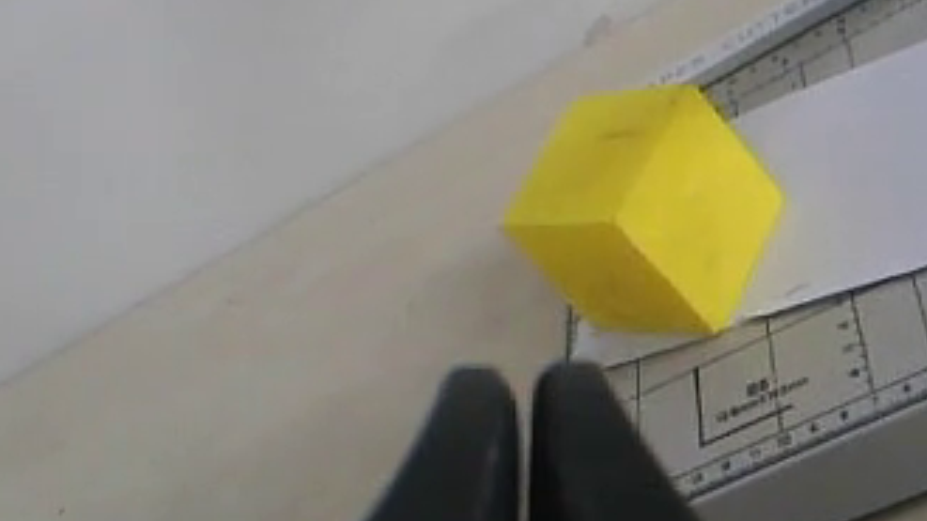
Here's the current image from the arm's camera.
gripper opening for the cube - 8.9 cm
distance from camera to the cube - 44.3 cm
